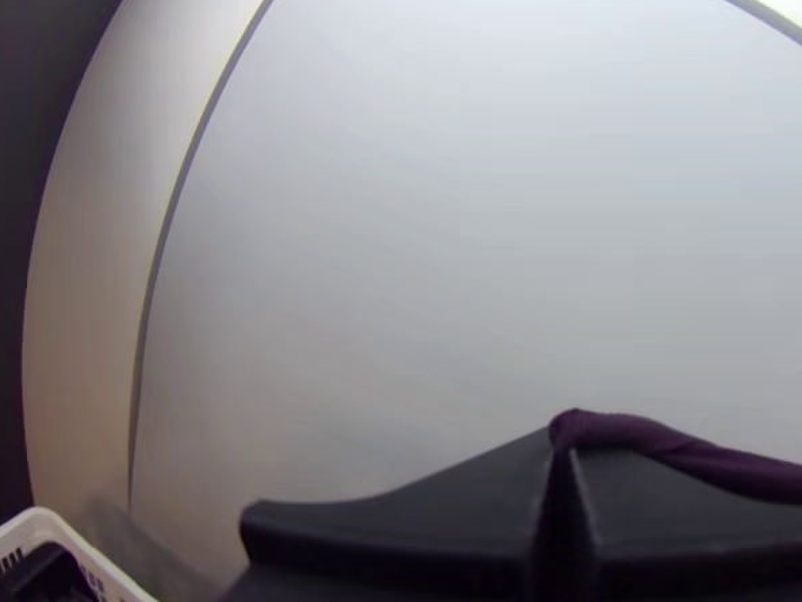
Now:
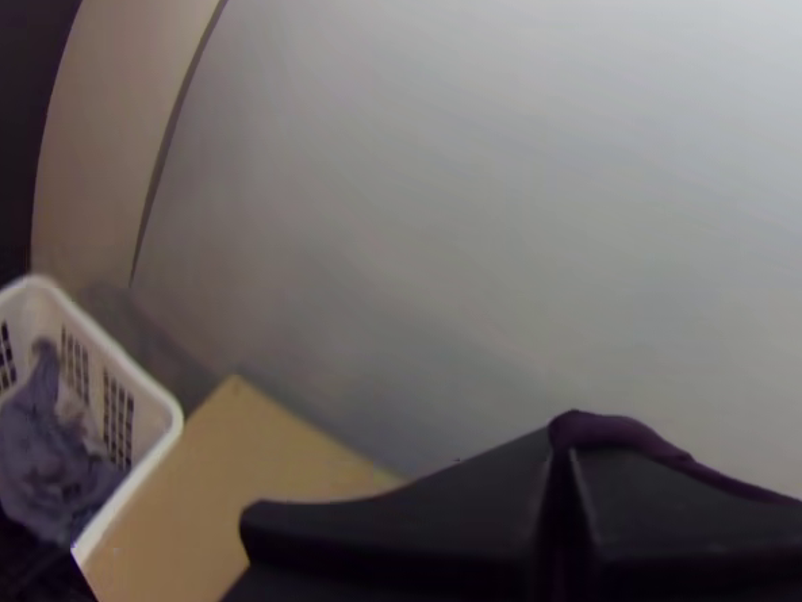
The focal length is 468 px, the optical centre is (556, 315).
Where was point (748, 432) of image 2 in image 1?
hidden
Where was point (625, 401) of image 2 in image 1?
hidden
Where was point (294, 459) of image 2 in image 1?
out of view
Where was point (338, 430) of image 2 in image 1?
out of view
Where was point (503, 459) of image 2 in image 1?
on the gripper
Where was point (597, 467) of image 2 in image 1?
on the gripper
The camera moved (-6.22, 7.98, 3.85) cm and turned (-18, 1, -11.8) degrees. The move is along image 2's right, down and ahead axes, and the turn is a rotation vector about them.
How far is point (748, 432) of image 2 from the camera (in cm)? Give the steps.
In image 1: hidden, so can't triangulate
Depth by eye ≈ 76.0 cm
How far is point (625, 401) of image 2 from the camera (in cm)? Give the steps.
In image 1: hidden, so can't triangulate
Depth by eye ≈ 74.6 cm
